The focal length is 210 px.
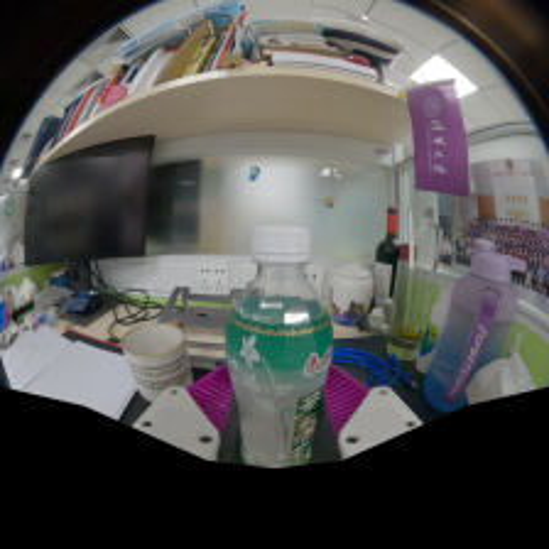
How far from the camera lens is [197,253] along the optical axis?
538 millimetres

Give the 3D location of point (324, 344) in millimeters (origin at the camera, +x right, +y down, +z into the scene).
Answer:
(23, 33, 93)

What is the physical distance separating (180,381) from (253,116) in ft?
1.624

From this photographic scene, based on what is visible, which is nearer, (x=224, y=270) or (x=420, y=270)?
(x=420, y=270)

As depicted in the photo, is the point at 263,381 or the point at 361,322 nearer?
the point at 263,381

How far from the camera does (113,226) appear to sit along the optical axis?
0.416m

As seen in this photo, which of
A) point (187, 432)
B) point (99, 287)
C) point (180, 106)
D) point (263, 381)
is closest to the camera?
point (187, 432)

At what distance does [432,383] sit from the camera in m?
0.200

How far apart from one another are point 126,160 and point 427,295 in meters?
0.719

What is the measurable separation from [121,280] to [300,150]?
61.4 cm

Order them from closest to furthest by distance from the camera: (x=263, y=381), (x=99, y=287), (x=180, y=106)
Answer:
(x=263, y=381) < (x=180, y=106) < (x=99, y=287)

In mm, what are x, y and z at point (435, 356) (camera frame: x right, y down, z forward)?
(223, 115, 217)

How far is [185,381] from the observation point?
8.86 inches

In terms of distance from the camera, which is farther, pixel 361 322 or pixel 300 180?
pixel 300 180

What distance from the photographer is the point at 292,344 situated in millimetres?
86

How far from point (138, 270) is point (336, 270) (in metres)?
0.518

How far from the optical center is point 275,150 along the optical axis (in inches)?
18.38

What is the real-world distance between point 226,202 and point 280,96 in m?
0.294

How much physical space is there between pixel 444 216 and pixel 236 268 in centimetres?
47.7

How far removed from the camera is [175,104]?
0.273 meters

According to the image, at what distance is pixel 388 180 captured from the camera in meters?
0.489

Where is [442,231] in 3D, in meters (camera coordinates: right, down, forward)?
(0.268, -0.067, 0.259)

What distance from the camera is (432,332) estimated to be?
251 millimetres
